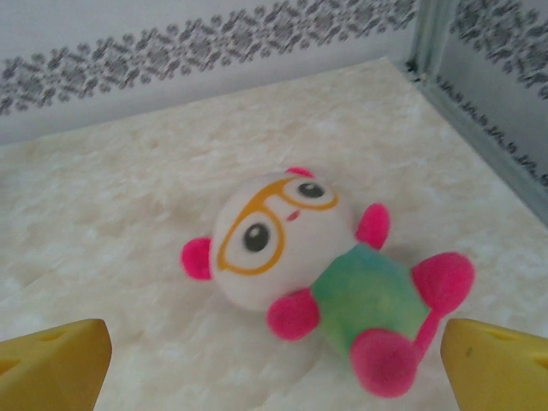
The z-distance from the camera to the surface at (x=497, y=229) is 31 centimeters.
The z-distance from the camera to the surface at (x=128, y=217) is 37 centimeters.
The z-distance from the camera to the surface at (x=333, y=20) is 48 centimeters.
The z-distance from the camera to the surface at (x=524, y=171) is 39 centimeters.
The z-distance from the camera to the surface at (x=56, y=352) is 7 centimeters.
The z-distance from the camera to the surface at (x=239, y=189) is 28 centimeters.
